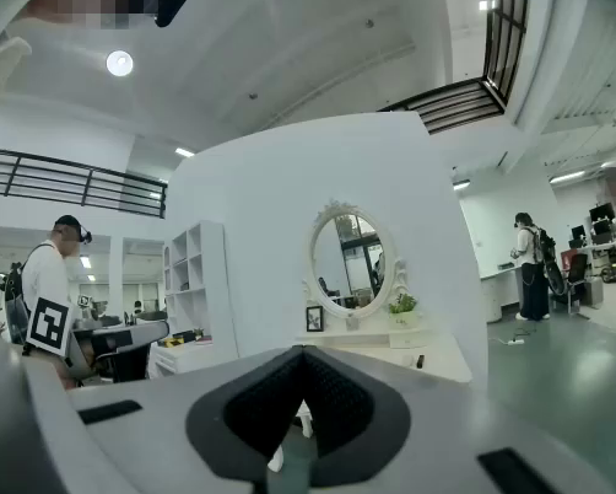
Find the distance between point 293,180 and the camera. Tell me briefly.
Point 293,180 lies at roughly 144.5 centimeters from the camera.
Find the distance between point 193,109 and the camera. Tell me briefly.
Point 193,109 lies at roughly 379.4 centimeters from the camera.
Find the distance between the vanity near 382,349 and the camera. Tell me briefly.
The vanity near 382,349 lies at roughly 83.4 centimeters from the camera.
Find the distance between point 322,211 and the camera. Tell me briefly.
Point 322,211 lies at roughly 122.9 centimeters from the camera.
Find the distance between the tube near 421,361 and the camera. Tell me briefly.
The tube near 421,361 lies at roughly 57.4 centimeters from the camera.
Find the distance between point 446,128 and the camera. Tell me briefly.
Point 446,128 lies at roughly 245.8 centimeters from the camera.
